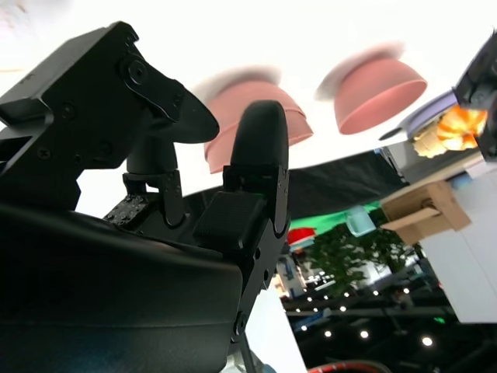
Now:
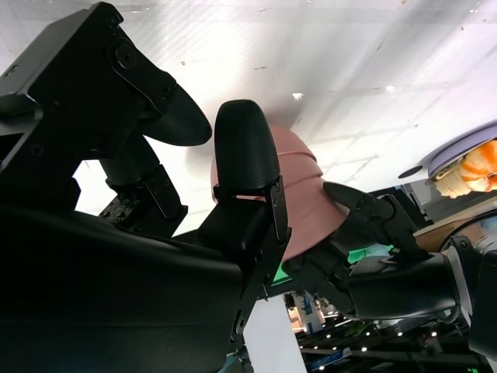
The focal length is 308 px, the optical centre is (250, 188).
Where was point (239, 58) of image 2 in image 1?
[230, 11]
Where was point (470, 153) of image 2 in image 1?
[446, 113]
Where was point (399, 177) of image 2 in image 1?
[380, 139]
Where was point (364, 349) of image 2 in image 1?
[343, 308]
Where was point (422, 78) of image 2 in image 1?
[406, 36]
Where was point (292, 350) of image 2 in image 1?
[277, 312]
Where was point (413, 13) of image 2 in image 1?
out of view
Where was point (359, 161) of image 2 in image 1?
hidden
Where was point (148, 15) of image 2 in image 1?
out of view
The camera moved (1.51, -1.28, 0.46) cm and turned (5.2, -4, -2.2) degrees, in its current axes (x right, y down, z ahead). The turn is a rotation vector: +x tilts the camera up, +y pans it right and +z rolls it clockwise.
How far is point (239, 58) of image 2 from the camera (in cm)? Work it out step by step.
Same point in image 1: (230, 11)
Lens distortion: small
Without the rotation = (230, 11) rotated by (-5.2, 4, 2.2) degrees = (258, 46)
Disparity in x = 258 - 239 = 19 px
Pixels from centre = 258 - 250 = 8 px
Depth = (focal length * move right - pixels from centre * move ahead) / disparity = (308 * 1.51 - 8 * 0.46) / 19 = (465.08 - 3.68) / 19 = 461.4 / 19 = 24.3 cm
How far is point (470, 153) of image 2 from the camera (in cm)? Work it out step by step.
Same point in image 1: (446, 113)
Lens distortion: small
Without the rotation = (446, 113) rotated by (-5.2, 4, 2.2) degrees = (476, 147)
Disparity in x = 476 - 470 = 6 px, too small to triangulate
Estimated depth: about 59.4 cm
